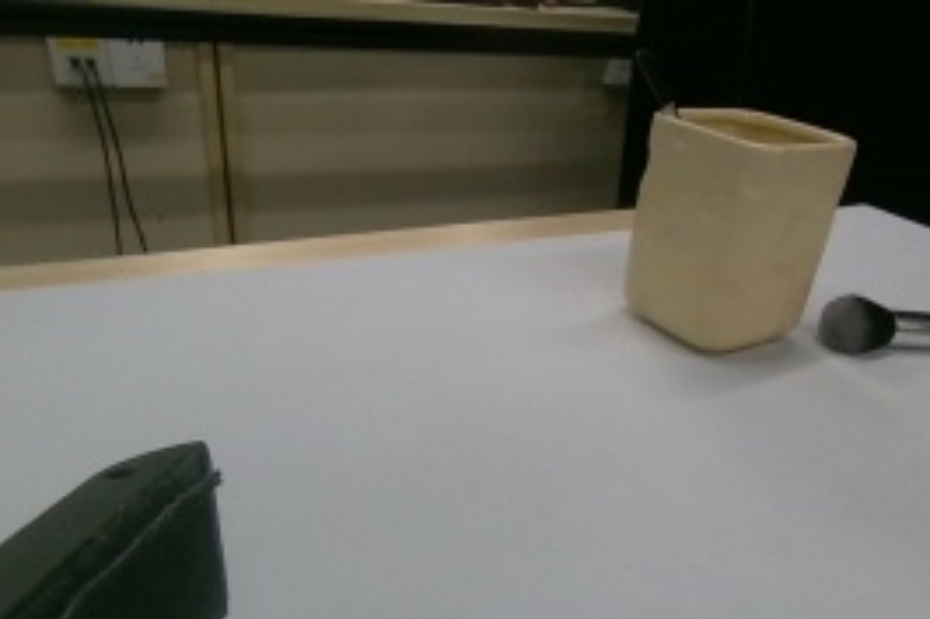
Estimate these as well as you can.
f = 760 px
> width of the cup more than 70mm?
Yes.
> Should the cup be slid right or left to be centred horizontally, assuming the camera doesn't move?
left
